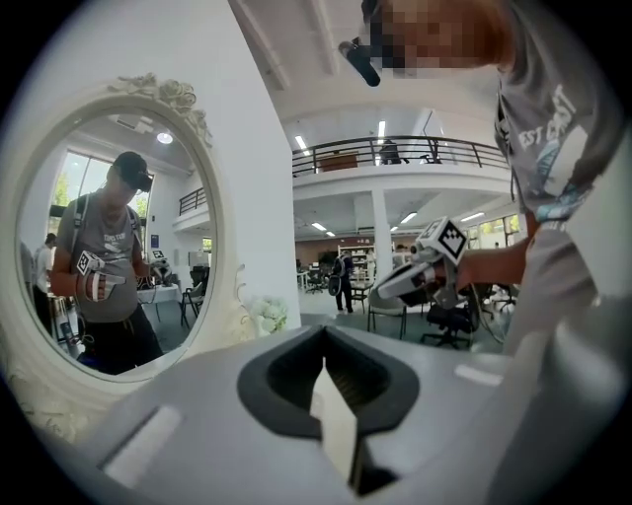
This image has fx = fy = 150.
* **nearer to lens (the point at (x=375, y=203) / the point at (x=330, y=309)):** the point at (x=375, y=203)
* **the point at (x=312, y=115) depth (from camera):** 12 ft
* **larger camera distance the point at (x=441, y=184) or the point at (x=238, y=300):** the point at (x=441, y=184)
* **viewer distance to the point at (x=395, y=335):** 7 ft
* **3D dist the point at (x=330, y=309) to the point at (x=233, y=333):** 12 ft
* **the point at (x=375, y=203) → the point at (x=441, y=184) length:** 5 ft
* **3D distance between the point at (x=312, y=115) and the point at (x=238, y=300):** 18 ft
